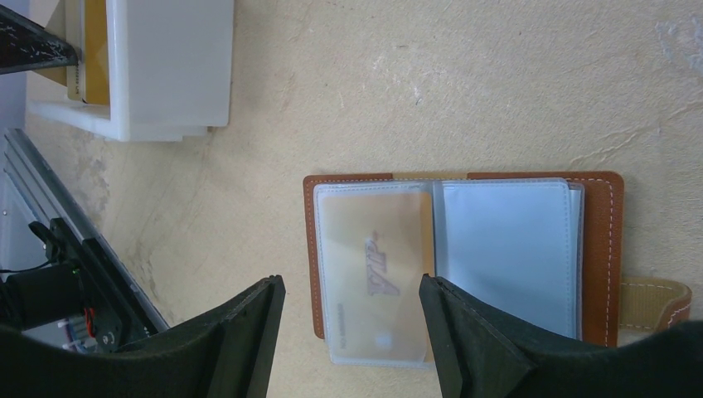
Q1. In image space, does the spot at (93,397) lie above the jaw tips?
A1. no

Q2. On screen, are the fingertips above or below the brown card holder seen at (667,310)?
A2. above

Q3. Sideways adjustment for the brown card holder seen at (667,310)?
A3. 120 mm to the right

